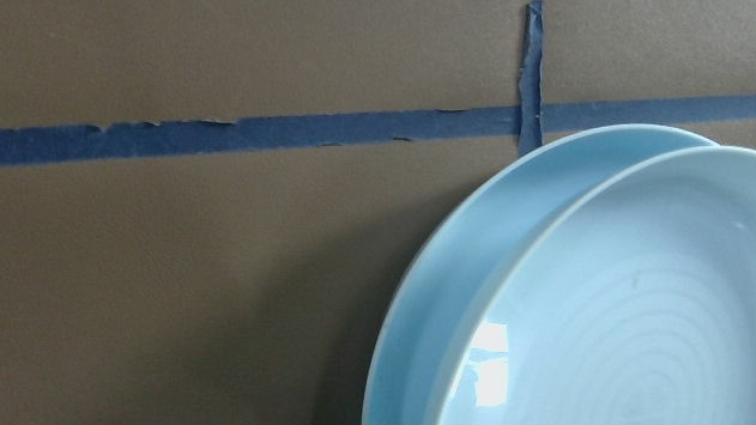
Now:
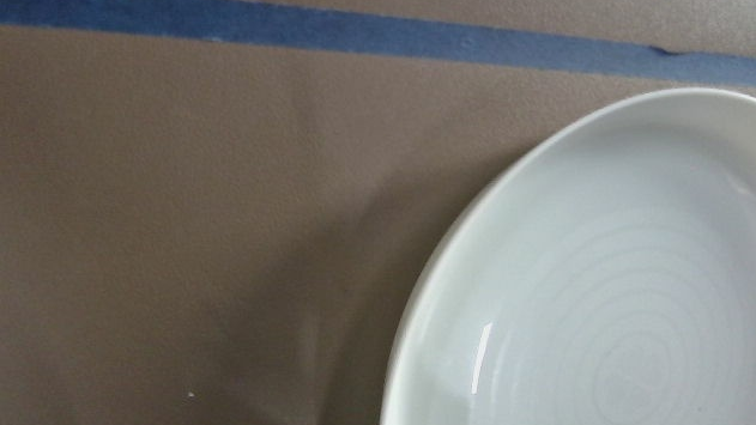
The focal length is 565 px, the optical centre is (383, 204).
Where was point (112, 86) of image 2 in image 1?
out of view
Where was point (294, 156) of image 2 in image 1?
out of view
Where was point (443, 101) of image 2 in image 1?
out of view
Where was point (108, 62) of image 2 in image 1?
out of view
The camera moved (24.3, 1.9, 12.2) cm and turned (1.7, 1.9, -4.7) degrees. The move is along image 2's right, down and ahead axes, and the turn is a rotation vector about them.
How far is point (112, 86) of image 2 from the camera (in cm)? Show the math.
Same point in image 1: out of view, so can't triangulate
Depth ≈ 12.5 cm
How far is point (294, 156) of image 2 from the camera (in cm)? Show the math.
Same point in image 1: out of view, so can't triangulate
Depth ≈ 14.0 cm
